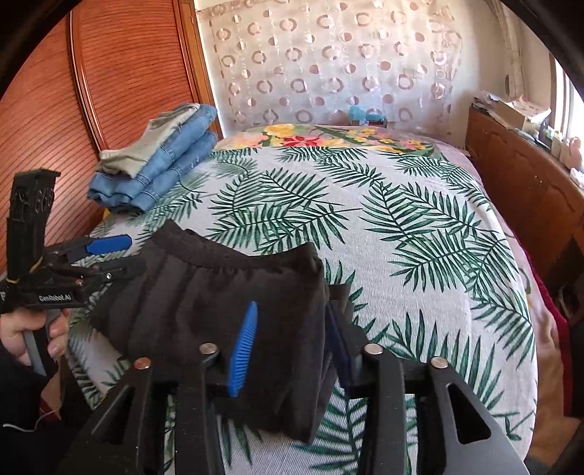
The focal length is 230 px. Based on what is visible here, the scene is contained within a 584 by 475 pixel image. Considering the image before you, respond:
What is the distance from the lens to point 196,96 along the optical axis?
1045mm

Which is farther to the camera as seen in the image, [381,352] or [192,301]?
[192,301]

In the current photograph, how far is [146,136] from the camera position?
0.347 metres

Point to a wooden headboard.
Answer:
(91, 110)

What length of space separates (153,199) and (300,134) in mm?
1111

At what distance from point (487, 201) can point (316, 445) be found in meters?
0.359

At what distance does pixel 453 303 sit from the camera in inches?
6.18

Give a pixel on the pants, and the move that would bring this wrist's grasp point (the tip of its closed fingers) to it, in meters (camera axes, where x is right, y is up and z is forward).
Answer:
(204, 292), offset (-0.076, 0.000, 0.058)

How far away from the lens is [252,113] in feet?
6.365

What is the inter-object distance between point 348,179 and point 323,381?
0.844ft

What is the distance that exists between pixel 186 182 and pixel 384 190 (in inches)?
13.14

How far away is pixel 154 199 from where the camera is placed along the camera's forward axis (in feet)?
1.116

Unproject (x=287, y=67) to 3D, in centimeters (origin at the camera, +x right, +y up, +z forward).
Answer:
(-3.5, 156.7, 152.4)

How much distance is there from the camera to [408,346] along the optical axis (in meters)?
0.143

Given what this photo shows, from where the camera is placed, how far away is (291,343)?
5.78 inches

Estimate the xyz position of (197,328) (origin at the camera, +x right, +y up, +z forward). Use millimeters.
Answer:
(-73, -60, 162)

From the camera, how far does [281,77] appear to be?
1606mm

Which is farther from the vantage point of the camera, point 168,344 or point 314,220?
point 314,220

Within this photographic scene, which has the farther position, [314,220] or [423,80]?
[423,80]
